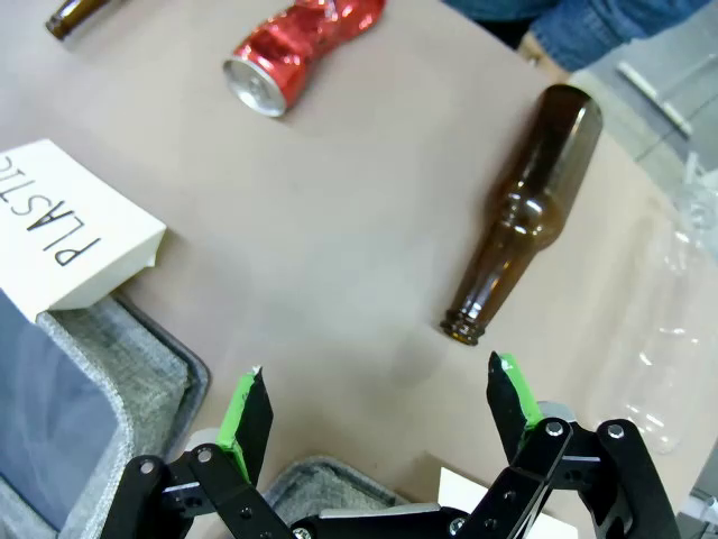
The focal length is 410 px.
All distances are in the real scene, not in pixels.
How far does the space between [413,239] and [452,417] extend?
99mm

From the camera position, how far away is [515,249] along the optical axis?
205 mm

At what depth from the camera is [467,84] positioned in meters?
0.231

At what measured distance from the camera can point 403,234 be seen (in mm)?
216

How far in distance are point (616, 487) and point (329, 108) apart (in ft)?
0.754

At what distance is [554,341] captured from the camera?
0.716 feet

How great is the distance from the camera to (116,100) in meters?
0.232

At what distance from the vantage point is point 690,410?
0.211 metres

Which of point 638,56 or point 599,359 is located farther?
point 638,56

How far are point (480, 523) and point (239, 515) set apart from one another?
0.049 m

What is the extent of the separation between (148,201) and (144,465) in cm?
17.8

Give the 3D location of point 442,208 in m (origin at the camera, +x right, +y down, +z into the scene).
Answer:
(0.050, -0.041, 0.221)

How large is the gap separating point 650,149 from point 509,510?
1412 millimetres

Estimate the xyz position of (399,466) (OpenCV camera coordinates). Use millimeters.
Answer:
(26, 102, 209)

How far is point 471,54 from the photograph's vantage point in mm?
231

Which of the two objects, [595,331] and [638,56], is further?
[638,56]

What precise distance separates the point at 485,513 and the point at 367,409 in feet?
0.471

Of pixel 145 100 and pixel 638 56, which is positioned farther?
pixel 638 56

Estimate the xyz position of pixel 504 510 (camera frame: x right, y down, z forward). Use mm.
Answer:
(30, 46, 69)

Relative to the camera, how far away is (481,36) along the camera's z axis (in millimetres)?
233

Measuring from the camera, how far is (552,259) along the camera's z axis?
0.225m
